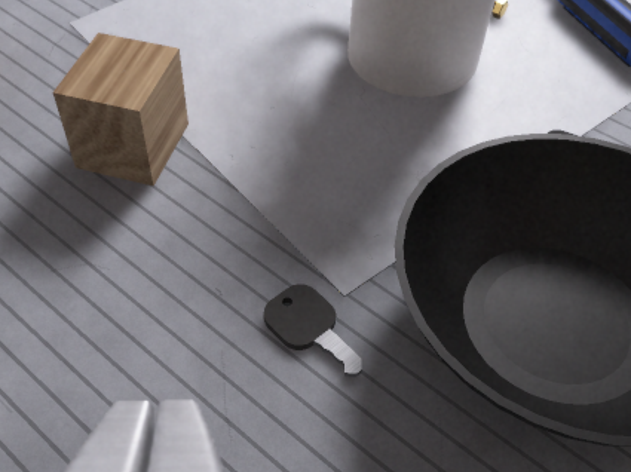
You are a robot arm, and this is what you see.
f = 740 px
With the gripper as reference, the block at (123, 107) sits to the left.
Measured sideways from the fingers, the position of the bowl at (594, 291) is 0.146 m to the right.
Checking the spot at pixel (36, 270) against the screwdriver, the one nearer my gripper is the spot at pixel (36, 270).
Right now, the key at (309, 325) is 0.177 m from the gripper tips.
